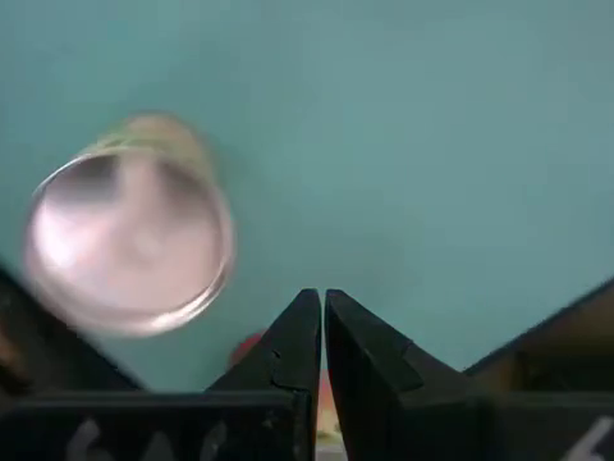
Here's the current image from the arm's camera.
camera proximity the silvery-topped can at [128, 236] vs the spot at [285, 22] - The silvery-topped can at [128, 236].
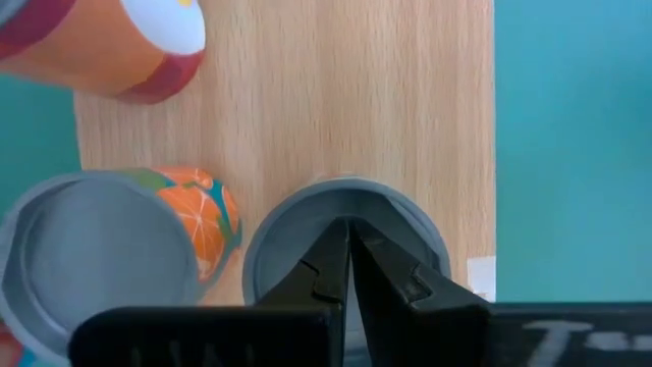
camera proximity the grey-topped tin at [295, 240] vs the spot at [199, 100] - The grey-topped tin at [295, 240].
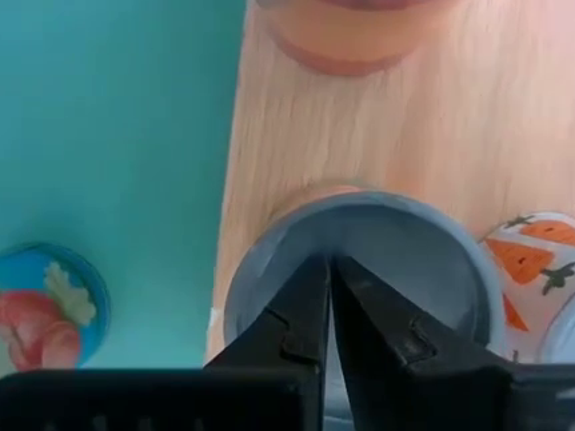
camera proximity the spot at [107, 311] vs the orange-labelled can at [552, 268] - The orange-labelled can at [552, 268].
